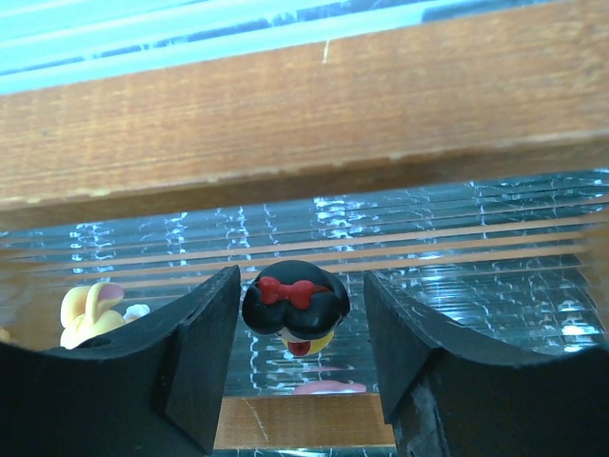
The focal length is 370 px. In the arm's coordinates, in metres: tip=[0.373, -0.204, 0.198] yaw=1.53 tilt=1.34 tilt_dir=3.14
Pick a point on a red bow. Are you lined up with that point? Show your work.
Red bow: pixel (296, 300)
Going straight down, the gripper lands at: (301, 280)
Gap right in the image ≈ 0.002 m
Gap up in the image ≈ -0.015 m
Image right, in the arm's axes = (cos(yaw), sin(yaw)) = (cos(1.53), sin(1.53)) = (0.041, 0.999)
Image up, in the arm's axes = (-sin(yaw), cos(yaw)) = (-0.999, 0.041)
Move = gap right × image right + gap up × image up = 0.002 × (0.041, 0.999) + (-0.015) × (-0.999, 0.041) = (0.015, 0.001) m
Goal = tip + move = (0.373, -0.204) + (0.015, 0.001) = (0.388, -0.203) m
Length of the move = √(0.015² + 0.001²) = 0.015 m
Lined up (within 0.02 m)? 0.015 < 0.02, so yes
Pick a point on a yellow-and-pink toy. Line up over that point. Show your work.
Yellow-and-pink toy: pixel (90, 308)
Going straight down, the gripper lands at: (301, 280)
Gap right in the image ≈ -0.081 m
Gap up in the image ≈ -0.012 m
Image right, in the arm's axes = (cos(yaw), sin(yaw)) = (cos(1.53), sin(1.53)) = (0.041, 0.999)
Image up, in the arm's axes = (-sin(yaw), cos(yaw)) = (-0.999, 0.041)
Move = gap right × image right + gap up × image up = -0.081 × (0.041, 0.999) + (-0.012) × (-0.999, 0.041) = (0.009, -0.081) m
Goal = tip + move = (0.373, -0.204) + (0.009, -0.081) = (0.382, -0.285) m
Length of the move = √(0.009² + (-0.081)²) = 0.081 m
Already lined up (within 0.02 m)? 0.081 ≥ 0.02, so no
